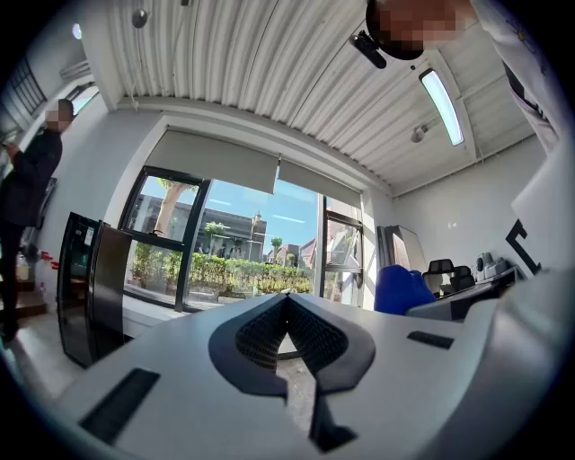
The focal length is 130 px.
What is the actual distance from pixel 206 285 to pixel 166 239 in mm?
679

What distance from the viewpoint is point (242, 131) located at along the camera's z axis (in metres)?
1.517

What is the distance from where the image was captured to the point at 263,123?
154.7cm

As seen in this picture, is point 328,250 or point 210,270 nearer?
point 210,270

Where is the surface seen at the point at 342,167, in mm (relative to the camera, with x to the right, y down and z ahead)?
(945, -1027, 2089)

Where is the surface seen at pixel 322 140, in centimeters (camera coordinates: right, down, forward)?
(56.9, -137.8, 188.1)

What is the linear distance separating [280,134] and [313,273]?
2.044 meters

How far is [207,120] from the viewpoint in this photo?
1.340m

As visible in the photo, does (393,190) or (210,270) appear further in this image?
(393,190)

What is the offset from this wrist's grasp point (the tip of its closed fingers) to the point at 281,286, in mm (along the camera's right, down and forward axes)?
(-75, 720, 1624)

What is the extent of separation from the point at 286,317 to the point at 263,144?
2060 millimetres

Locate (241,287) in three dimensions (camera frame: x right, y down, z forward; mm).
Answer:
(-548, 710, 1524)

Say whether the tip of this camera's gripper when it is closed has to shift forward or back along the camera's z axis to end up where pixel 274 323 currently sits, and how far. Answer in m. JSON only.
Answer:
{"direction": "back", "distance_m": 0.024}

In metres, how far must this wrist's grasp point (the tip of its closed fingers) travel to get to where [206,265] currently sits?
1.644

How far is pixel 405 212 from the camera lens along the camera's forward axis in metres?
2.370

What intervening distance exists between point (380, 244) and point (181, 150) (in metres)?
3.298

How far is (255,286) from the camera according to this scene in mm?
1597

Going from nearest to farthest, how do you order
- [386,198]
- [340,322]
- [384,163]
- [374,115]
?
[340,322], [374,115], [384,163], [386,198]

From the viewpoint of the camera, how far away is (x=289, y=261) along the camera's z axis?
1.851 m

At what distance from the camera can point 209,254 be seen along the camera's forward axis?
1448mm

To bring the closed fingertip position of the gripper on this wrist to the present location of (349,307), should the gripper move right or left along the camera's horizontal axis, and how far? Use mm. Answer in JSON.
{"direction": "right", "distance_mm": 34}

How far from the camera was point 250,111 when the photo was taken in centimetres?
150.7

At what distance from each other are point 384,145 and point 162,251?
346.1 centimetres

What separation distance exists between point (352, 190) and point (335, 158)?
0.770 meters

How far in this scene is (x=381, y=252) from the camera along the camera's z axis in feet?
6.612

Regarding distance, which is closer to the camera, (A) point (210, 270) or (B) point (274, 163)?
(A) point (210, 270)

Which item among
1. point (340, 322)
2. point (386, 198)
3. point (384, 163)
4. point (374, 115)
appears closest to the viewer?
point (340, 322)
